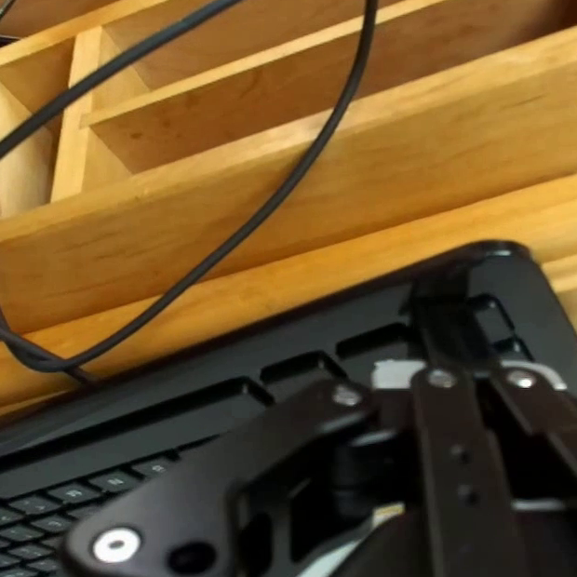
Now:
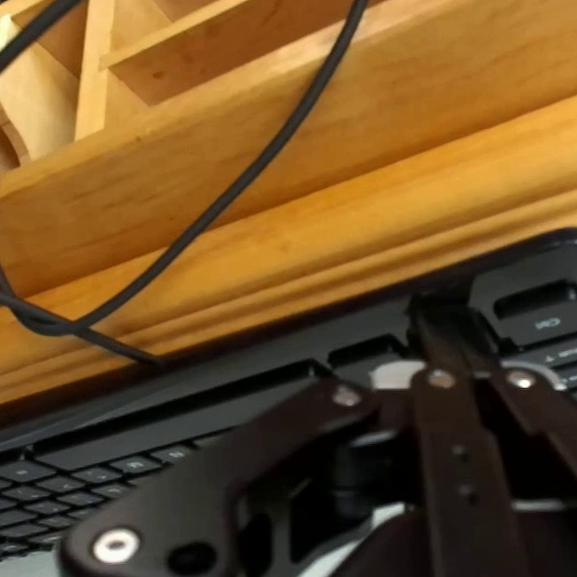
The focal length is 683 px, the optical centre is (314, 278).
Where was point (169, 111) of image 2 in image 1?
[167, 176]
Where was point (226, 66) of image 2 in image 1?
[201, 133]
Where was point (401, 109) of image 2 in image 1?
[375, 189]
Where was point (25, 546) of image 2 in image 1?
out of view
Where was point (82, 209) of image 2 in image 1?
[73, 259]
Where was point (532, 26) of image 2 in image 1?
[490, 129]
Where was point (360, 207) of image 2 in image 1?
[337, 272]
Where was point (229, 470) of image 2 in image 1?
on the gripper
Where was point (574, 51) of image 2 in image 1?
[523, 152]
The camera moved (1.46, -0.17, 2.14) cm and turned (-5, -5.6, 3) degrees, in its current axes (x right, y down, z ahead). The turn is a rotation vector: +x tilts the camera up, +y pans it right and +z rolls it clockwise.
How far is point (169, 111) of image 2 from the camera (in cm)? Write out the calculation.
Same point in image 1: (167, 176)
Lens distortion: small
Corrected for the turn = (167, 176) rotated by (5, 5.6, -3) degrees = (227, 122)
Parallax in x = 227 - 169 = 58 px
Pixels from centre = 227 - 314 = -87 px
Depth = (focal length * move right - pixels from centre * move ahead) / parallax = (683 * 1.46 - (-87) * 2.14) / 58 = (997.18 - (-186.18)) / 58 = 1183.36 / 58 = 20.4 cm
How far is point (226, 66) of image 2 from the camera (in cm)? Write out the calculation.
Same point in image 1: (201, 133)
Lens distortion: small
Corrected for the turn = (201, 133) rotated by (5, 5.6, -3) degrees = (258, 76)
Parallax in x = 258 - 226 = 32 px
Pixels from centre = 258 - 314 = -56 px
Depth = (focal length * move right - pixels from centre * move ahead) / parallax = (683 * 1.46 - (-56) * 2.14) / 32 = (997.18 - (-119.84)) / 32 = 1117.02 / 32 = 34.9 cm
